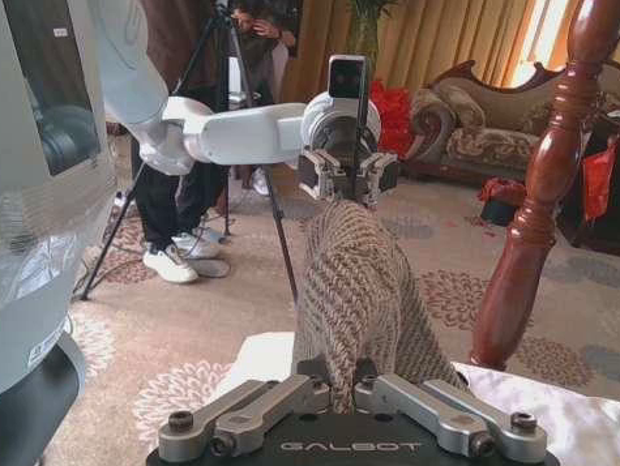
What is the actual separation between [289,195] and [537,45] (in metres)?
3.03

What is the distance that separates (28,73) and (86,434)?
1.29 metres

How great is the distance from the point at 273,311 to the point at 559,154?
1.42 meters

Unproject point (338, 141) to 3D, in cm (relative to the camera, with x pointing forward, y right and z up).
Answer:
(49.7, 2.8, 8.8)

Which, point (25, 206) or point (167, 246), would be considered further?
point (167, 246)

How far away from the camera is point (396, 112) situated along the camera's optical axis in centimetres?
422.2

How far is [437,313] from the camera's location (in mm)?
2241

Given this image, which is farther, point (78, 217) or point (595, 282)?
point (595, 282)

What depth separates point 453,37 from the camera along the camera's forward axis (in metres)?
4.75

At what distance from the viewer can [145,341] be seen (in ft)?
5.79

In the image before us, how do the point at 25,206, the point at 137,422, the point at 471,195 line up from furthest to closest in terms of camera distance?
the point at 471,195
the point at 137,422
the point at 25,206

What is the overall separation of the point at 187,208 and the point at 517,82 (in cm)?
391.1

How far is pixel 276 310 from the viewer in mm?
2096

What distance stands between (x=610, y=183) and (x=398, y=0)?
8.213 feet

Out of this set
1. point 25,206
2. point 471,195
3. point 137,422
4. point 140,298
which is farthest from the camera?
point 471,195

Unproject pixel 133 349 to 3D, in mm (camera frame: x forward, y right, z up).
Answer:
(1718, -598, -396)

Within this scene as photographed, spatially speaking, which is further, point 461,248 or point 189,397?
point 461,248

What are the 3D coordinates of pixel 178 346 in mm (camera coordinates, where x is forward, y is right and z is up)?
(1769, -460, -398)

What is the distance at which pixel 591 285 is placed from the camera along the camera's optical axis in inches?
109.75

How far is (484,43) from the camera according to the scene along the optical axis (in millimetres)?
4760

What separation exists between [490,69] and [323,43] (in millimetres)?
1595

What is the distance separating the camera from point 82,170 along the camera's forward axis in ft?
1.28

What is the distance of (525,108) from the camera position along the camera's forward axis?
4.24 meters
